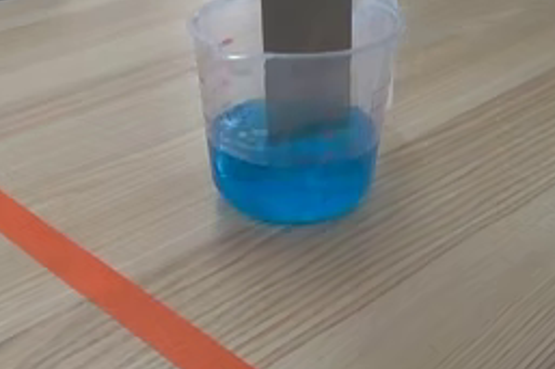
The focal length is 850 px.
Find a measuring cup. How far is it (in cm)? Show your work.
Pixel: (294, 121)
Endpoints: (203, 112), (386, 103)
Apparent size = sqrt((386 - 203)**2 + (112 - 103)**2) = 183 px
Actual size ~ 8.0 cm
Depth = focal length * actual size / apparent size = 850 * 8.0 / 183 = 37.2 cm
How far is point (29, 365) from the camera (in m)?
0.30
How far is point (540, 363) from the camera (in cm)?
30.3
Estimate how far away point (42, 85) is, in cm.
54.0
